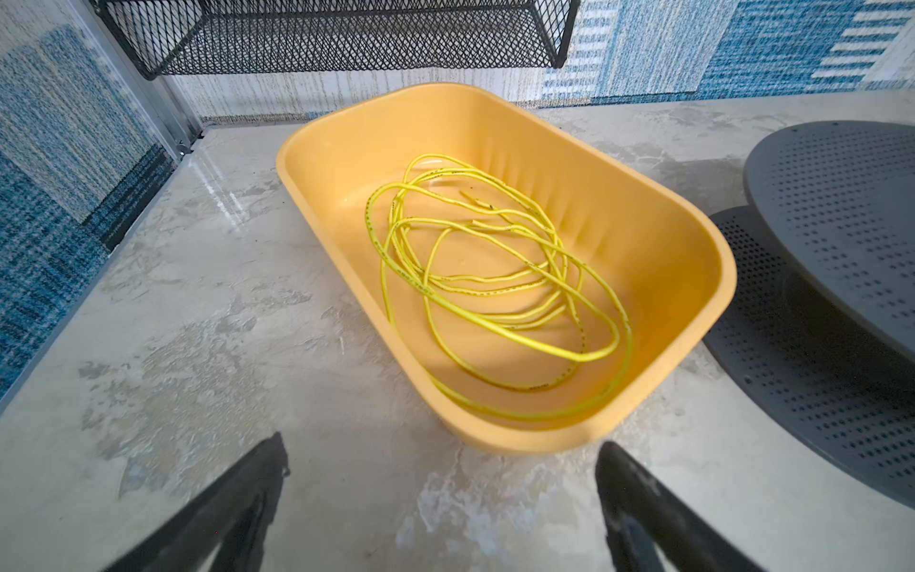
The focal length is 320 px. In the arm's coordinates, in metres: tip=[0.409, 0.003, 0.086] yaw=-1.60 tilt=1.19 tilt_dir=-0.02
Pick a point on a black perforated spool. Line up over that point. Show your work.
Black perforated spool: at (770, 350)
Where the gripper would land: (442, 504)
Error right in the picture ≈ 0.190 m
Error up in the picture ≈ 0.066 m
Picture right, in the arm's axes = (cos(yaw), sin(yaw)) = (cos(-1.60), sin(-1.60)) = (-0.029, -1.000)
Picture up, in the arm's axes = (-sin(yaw), cos(yaw)) = (1.000, -0.029)
Move = error right · picture right + error up · picture up = 0.190 · (-0.029, -1.000) + 0.066 · (1.000, -0.029) = (0.060, -0.192) m
New position = tip + move = (0.409, 0.003) + (0.060, -0.192) = (0.469, -0.189) m
Length of the move = √(0.060² + (-0.192)²) = 0.201 m
Lined up already (within 0.02 m)? 0.201 ≥ 0.02, so no
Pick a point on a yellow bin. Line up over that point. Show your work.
Yellow bin: at (643, 237)
Where the gripper would land: (442, 504)
Error right in the picture ≈ 0.119 m
Error up in the picture ≈ 0.112 m
Picture right, in the arm's axes = (cos(yaw), sin(yaw)) = (cos(-1.60), sin(-1.60)) = (-0.029, -1.000)
Picture up, in the arm's axes = (-sin(yaw), cos(yaw)) = (1.000, -0.029)
Move = error right · picture right + error up · picture up = 0.119 · (-0.029, -1.000) + 0.112 · (1.000, -0.029) = (0.109, -0.122) m
New position = tip + move = (0.409, 0.003) + (0.109, -0.122) = (0.518, -0.119) m
Length of the move = √(0.109² + (-0.122)²) = 0.164 m
Lined up already (within 0.02 m)? 0.164 ≥ 0.02, so no
